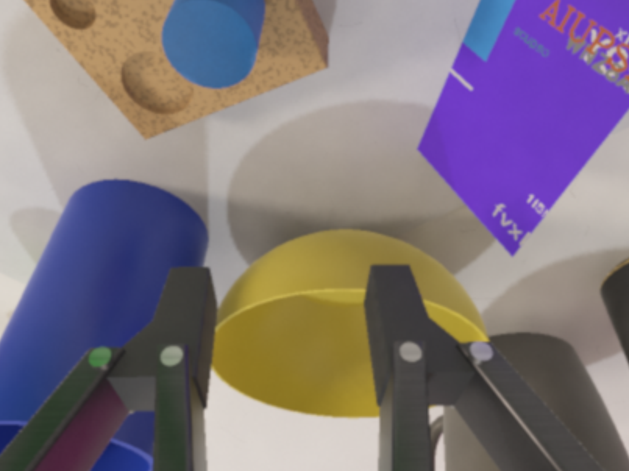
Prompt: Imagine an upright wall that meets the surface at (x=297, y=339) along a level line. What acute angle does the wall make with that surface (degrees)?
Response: 38 deg

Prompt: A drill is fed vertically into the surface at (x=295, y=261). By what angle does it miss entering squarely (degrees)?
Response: 75 deg

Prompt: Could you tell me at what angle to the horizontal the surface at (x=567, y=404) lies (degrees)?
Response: 84 deg

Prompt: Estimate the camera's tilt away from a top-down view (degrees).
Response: 50 deg

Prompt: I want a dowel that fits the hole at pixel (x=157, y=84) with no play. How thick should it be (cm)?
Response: 2 centimeters

